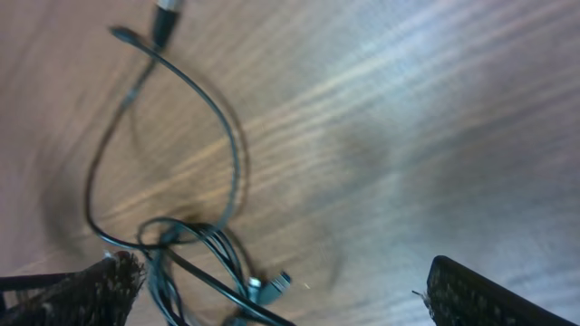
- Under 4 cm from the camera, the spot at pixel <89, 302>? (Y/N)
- N
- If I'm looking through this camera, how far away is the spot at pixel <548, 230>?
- Looks like 16.2 cm.
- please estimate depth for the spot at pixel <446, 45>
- The camera is 16.2 cm from the spot at pixel <446, 45>.
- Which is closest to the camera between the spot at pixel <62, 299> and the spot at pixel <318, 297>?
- the spot at pixel <62, 299>
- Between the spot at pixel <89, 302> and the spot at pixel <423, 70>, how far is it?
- Looks like 18.3 cm.
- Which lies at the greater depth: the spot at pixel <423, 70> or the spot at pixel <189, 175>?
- Probably the spot at pixel <189, 175>.
